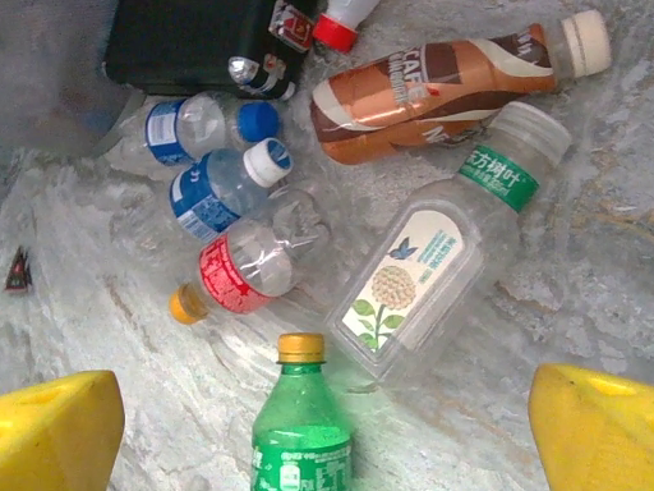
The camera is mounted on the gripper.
Query: Slicing the image top to bottom at a point between the green bottle near (300,431) and the brown bottle near (428,93), would the brown bottle near (428,93) be in the right or left half?
Result: Right.
Query: Which way would you flick the brown bottle near (428,93), right or left from the camera's view, to widen its gap to the green bottle near (300,431)?
Result: Right.
